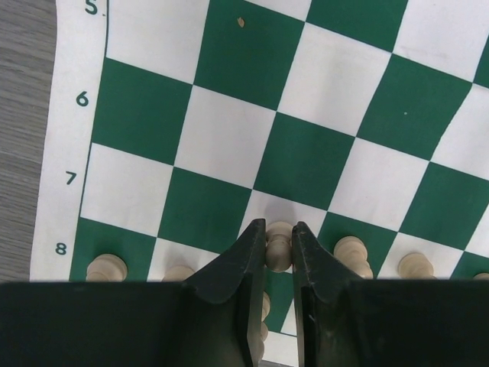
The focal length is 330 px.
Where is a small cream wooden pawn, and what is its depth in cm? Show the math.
Location: (349, 250)
Endpoints: (337, 241), (369, 265)
Size in the image = √((369 − 337)² + (265 − 241)²) = 40 px
Real size ≈ 1.8 cm
Distance from the camera = focal length × real size ÷ size in the image = 330 × 1.8 ÷ 40 = 14.8 cm
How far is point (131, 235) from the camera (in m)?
0.158
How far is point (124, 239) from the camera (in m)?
0.159
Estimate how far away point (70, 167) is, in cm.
14.8
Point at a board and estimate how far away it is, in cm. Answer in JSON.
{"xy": [396, 122], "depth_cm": 14.5}
